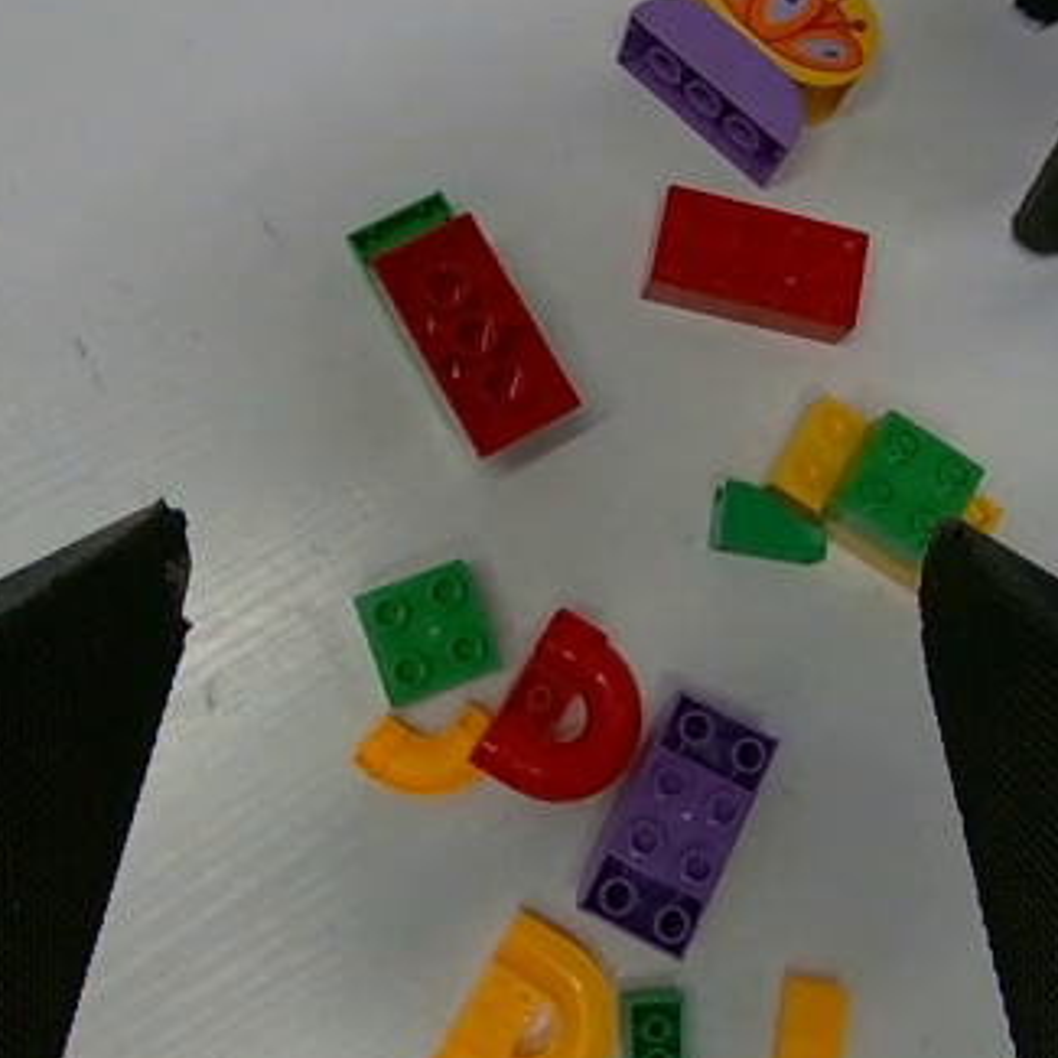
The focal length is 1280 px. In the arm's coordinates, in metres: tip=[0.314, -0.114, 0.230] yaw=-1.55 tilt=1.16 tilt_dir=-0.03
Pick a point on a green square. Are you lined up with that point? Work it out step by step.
Green square: at (431, 633)
Where the gripper would land, going straight down: (484, 652)
Offset right in the image: about -0.014 m
Offset up in the image: about 0.005 m
Image right, in the arm's axes = (cos(yaw), sin(yaw)) = (cos(-1.55), sin(-1.55)) = (0.021, -1.000)
Image up, in the arm's axes = (-sin(yaw), cos(yaw)) = (1.000, 0.021)
Move = offset right * image right + offset up * image up = -0.014 * (0.021, -1.000) + 0.005 * (1.000, 0.021) = (0.005, 0.014) m
Goal = tip + move = (0.314, -0.114) + (0.005, 0.014) = (0.319, -0.100) m
Distance to move = sqrt(0.005^2 + 0.014^2) = 0.015 m
Lined up (within 0.02 m)? 0.015 < 0.02, so yes
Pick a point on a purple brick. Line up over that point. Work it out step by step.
Purple brick: at (685, 818)
Where the gripper would land, going straight down: (484, 652)
Offset right in the image: about 0.056 m
Offset up in the image: about -0.042 m
Image right, in the arm's axes = (cos(yaw), sin(yaw)) = (cos(-1.55), sin(-1.55)) = (0.021, -1.000)
Image up, in the arm's axes = (-sin(yaw), cos(yaw)) = (1.000, 0.021)
Move = offset right * image right + offset up * image up = 0.056 * (0.021, -1.000) + (-0.042) * (1.000, 0.021) = (-0.041, -0.057) m
Goal = tip + move = (0.314, -0.114) + (-0.041, -0.057) = (0.273, -0.171) m
Distance to move = sqrt((-0.041)^2 + (-0.057)^2) = 0.070 m
Lined up to begin with (within 0.02 m)? 0.070 >= 0.02, so no
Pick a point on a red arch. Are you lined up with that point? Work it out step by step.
Red arch: at (564, 708)
Where the gripper would land, going straight down: (484, 652)
Offset right in the image: about 0.023 m
Offset up in the image: about -0.013 m
Image right, in the arm's axes = (cos(yaw), sin(yaw)) = (cos(-1.55), sin(-1.55)) = (0.021, -1.000)
Image up, in the arm's axes = (-sin(yaw), cos(yaw)) = (1.000, 0.021)
Move = offset right * image right + offset up * image up = 0.023 * (0.021, -1.000) + (-0.013) * (1.000, 0.021) = (-0.013, -0.023) m
Goal = tip + move = (0.314, -0.114) + (-0.013, -0.023) = (0.301, -0.137) m
Distance to move = sqrt((-0.013)^2 + (-0.023)^2) = 0.026 m
Lined up (within 0.02 m)? 0.026 >= 0.02, so no
